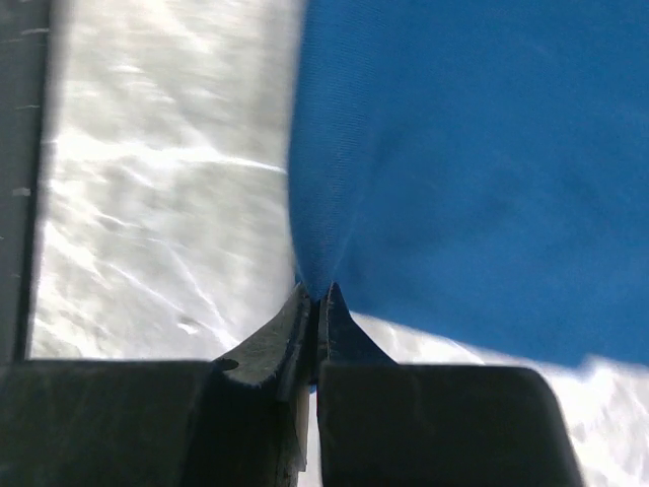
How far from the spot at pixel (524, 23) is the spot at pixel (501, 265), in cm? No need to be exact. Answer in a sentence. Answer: The segment joining the spot at pixel (501, 265) and the spot at pixel (524, 23) has a length of 10 cm.
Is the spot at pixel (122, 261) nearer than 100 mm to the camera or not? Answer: no
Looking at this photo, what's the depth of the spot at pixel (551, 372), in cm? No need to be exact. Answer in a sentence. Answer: The estimated depth of the spot at pixel (551, 372) from the camera is 23 cm.
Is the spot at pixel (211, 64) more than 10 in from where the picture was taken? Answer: no
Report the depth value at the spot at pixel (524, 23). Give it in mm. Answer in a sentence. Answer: The camera is separated from the spot at pixel (524, 23) by 151 mm.
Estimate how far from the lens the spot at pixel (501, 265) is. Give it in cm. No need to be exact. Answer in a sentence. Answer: In camera coordinates, the spot at pixel (501, 265) has a depth of 19 cm.
